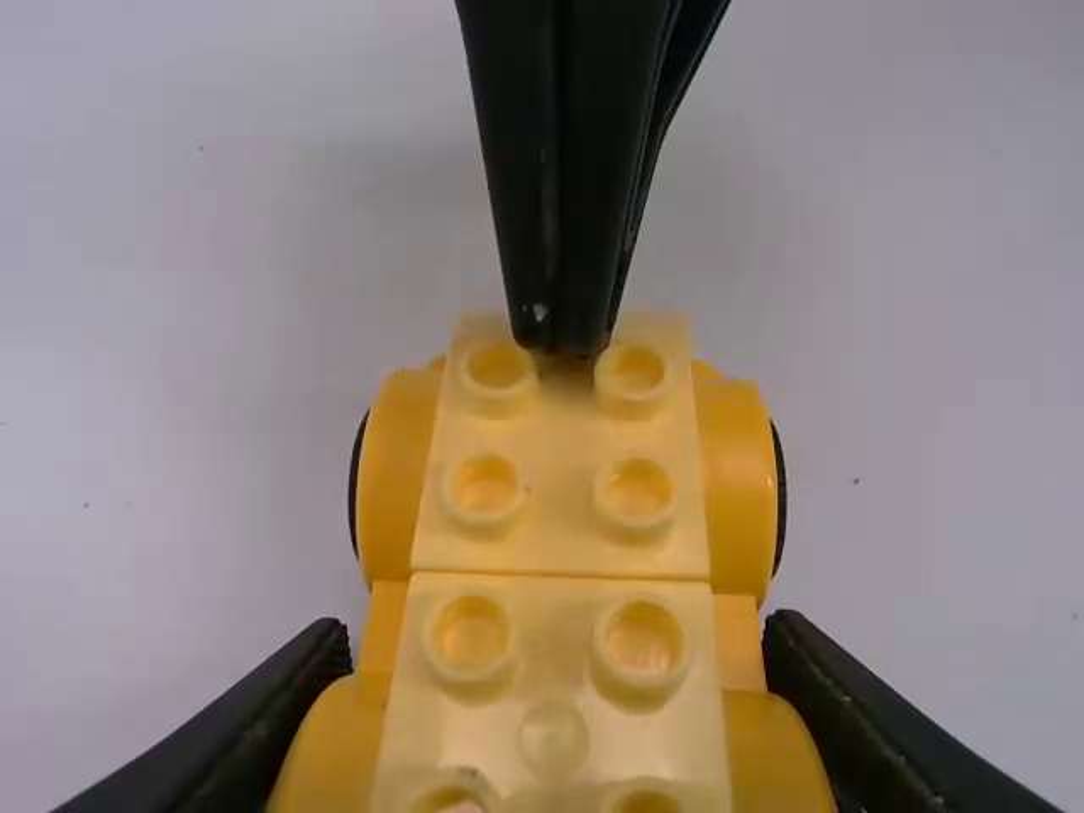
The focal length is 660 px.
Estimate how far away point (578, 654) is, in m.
0.063
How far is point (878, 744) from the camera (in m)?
0.060
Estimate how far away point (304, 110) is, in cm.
19.1
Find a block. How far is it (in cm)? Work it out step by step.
Position in the image: (547, 693)
Endpoints: (392, 692), (720, 692)
Apparent size = 720 - 392 = 328 px
True size ≈ 3.1 cm
Distance from the camera = focal length × true size / apparent size = 660 × 3.1 / 328 = 6.2 cm
